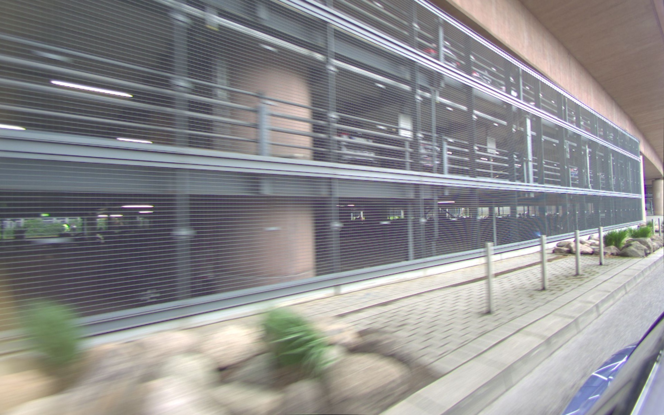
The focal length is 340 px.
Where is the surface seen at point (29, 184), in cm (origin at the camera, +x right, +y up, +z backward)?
(-309, 19, -356)

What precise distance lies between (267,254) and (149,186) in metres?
2.36

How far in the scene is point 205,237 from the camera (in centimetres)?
431

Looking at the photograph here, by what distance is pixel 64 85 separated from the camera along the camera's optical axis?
3.54 m

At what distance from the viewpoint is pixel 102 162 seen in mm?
3734

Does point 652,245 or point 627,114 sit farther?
point 627,114

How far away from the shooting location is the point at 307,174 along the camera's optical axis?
5.42 m

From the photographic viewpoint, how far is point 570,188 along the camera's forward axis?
544 inches

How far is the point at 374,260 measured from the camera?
12238 millimetres

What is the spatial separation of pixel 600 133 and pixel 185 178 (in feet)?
66.4

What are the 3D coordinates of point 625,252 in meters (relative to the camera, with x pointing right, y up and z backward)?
(8.55, -1.37, -9.86)

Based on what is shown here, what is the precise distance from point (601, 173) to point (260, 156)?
62.9ft

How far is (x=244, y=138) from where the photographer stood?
201 inches

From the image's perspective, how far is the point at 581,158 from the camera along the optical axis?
1507 centimetres

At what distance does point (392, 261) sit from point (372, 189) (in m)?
5.85

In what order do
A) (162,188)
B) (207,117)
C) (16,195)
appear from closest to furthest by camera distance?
1. (16,195)
2. (162,188)
3. (207,117)

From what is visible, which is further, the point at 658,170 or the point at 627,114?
the point at 658,170

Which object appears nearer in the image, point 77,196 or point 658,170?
point 77,196

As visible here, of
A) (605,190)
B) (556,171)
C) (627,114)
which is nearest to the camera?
(556,171)

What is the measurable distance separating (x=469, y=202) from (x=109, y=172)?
769 centimetres

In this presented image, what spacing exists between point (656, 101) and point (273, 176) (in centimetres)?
3877

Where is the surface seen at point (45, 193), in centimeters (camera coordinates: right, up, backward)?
(-275, 9, -335)

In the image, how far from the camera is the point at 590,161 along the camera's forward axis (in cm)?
1608
